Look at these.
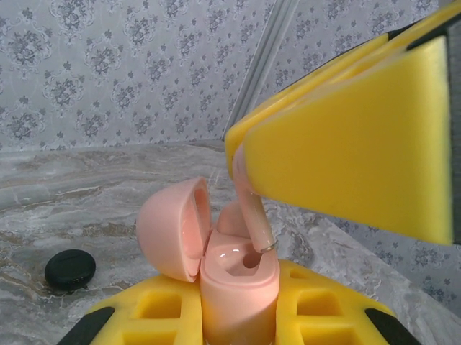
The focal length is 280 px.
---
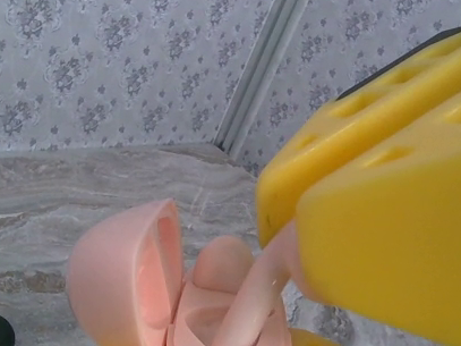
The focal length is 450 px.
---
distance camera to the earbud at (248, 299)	0.07 m
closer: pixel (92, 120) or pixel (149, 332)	pixel (149, 332)
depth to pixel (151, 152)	0.71 m
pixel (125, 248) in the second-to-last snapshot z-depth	0.38 m
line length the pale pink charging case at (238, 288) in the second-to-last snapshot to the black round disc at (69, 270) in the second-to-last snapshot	0.31 m
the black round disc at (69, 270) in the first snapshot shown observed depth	0.30 m
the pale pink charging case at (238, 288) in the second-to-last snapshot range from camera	0.06 m
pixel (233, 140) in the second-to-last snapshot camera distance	0.08 m
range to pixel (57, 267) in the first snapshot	0.30 m
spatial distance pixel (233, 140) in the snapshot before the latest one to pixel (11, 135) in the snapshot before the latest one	0.54 m
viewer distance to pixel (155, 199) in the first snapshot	0.07 m
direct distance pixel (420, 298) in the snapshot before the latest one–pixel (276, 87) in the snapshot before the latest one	0.59 m
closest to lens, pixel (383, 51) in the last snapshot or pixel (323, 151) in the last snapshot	pixel (323, 151) in the last snapshot
